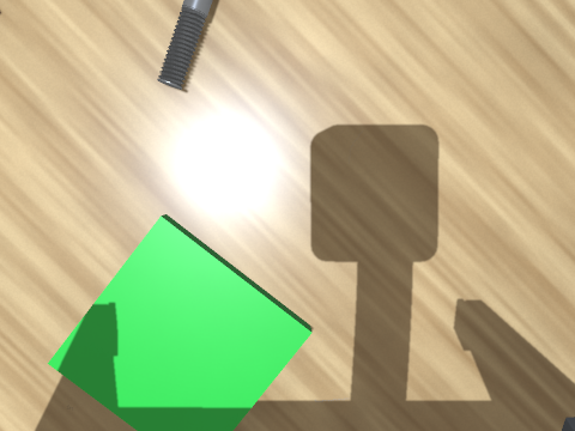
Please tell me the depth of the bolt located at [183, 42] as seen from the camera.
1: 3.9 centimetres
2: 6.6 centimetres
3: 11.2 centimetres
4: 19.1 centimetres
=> 4
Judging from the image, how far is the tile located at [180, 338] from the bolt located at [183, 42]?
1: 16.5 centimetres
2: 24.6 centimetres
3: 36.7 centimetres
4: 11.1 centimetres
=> 4
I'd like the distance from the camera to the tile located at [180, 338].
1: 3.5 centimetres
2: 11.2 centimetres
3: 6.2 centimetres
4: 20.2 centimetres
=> 4
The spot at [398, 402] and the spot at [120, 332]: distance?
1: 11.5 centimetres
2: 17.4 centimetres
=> 1
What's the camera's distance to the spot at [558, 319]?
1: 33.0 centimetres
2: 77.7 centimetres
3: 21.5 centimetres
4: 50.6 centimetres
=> 3
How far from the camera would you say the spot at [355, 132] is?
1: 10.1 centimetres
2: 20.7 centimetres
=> 2
